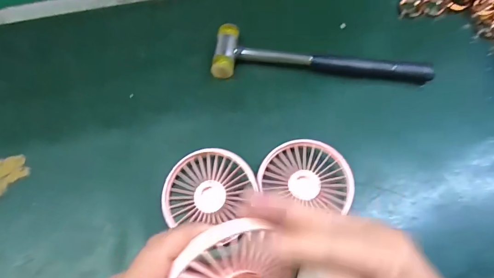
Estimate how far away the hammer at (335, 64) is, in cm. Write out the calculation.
Edge pixels: (211, 60), (432, 68)
True span across the line of sight ≈ 24.9 cm
Apparent span = sqrt((432 - 211)^2 + (68 - 60)^2) = 221 px
Focal length ≈ 340 px
Distance from the camera = focal length * true span / apparent span = 340 * 24.9 / 221 = 38.3 cm
